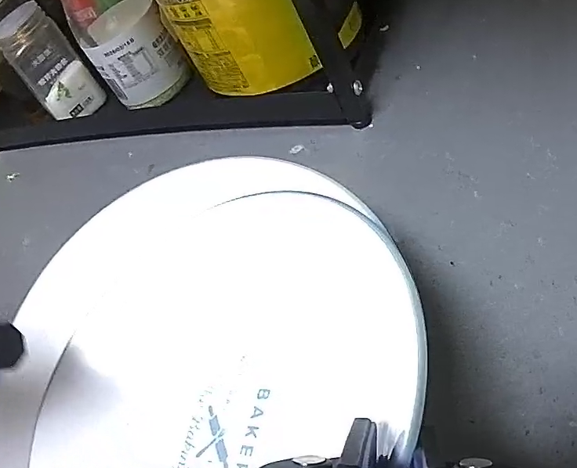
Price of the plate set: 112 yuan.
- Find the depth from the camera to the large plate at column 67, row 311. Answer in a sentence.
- Relative to the camera, the large plate at column 67, row 311 sits at a depth of 244 millimetres.
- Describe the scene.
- Two round white plates overlap on a grey surface, and the front one has blue lettering on it. Behind them, a black rack holds jars and a yellow container. Dark objects poke into view at the left and bottom edges.
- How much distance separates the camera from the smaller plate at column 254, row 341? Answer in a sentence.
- The distance between the lens and the smaller plate at column 254, row 341 is 206 millimetres.
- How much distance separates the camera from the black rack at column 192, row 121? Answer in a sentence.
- The z-distance from the camera to the black rack at column 192, row 121 is 348 millimetres.
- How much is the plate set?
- The plate set costs 112 yuan.
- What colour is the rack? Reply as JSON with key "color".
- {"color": "black"}
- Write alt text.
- Overlapping white plates on a grey surface in front of a black rack of jars.
